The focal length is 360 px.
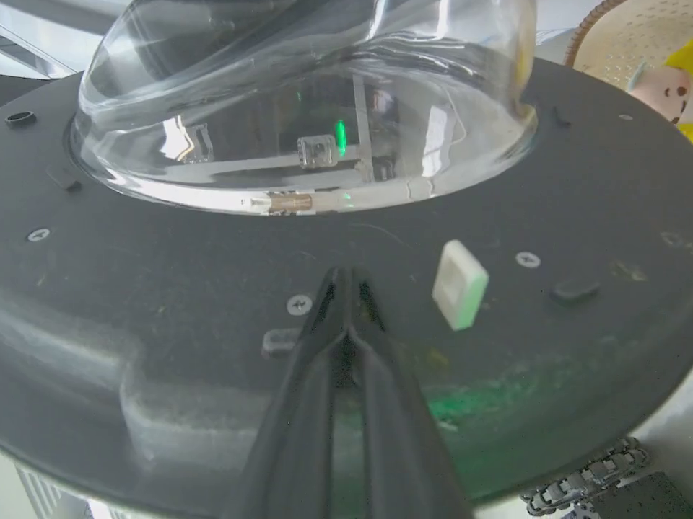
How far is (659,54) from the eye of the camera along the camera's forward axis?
401 millimetres

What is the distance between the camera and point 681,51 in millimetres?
323

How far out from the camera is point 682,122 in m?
0.32

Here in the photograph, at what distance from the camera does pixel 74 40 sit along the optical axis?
33.3cm

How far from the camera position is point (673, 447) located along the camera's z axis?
1.578 feet
